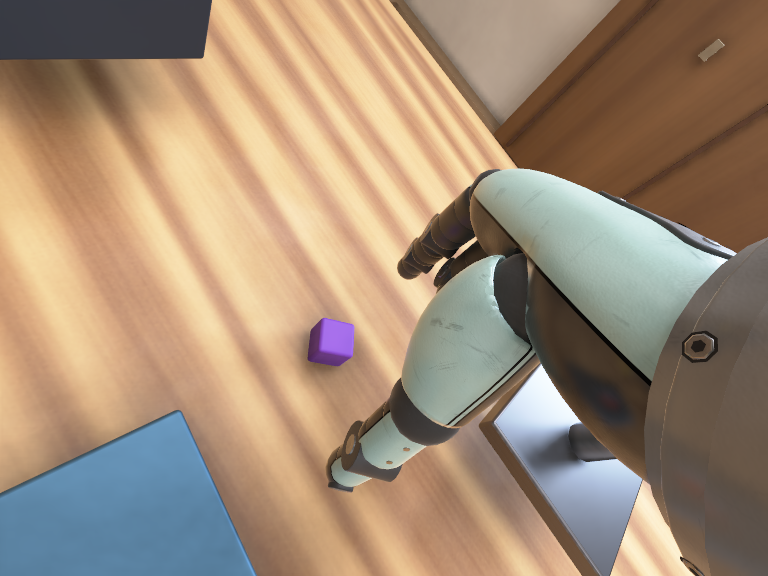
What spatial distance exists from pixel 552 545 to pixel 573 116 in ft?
5.73

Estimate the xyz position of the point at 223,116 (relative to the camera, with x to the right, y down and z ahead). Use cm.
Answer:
(-10.9, -11.6, 26.4)

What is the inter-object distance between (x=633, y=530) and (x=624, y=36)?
5.560 ft

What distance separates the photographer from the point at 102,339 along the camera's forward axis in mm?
174

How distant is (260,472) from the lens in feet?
0.59

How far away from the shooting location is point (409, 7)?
6.611 ft

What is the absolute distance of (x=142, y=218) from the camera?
206 millimetres

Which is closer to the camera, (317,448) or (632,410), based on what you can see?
(632,410)

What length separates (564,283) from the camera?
0.07 meters

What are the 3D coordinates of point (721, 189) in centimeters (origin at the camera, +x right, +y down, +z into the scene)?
(119.8, -35.0, 138.2)

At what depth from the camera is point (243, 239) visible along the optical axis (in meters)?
0.23

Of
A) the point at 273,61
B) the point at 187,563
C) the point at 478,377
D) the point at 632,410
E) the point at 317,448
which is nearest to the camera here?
the point at 632,410

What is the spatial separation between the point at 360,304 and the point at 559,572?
0.20m

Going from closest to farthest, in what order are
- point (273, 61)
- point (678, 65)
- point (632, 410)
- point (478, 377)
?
point (632, 410) → point (478, 377) → point (273, 61) → point (678, 65)

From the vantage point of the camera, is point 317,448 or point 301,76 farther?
point 301,76

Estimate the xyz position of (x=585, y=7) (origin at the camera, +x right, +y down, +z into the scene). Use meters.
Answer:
(0.794, -1.106, 1.535)

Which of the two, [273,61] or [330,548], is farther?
[273,61]

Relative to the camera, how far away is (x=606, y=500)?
0.20 meters

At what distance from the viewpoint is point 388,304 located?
26.2cm

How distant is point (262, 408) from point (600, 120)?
1.79 m

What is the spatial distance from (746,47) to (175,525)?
1.82m

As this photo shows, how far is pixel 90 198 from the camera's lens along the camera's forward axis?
19.8cm

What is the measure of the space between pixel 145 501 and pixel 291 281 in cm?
12.9
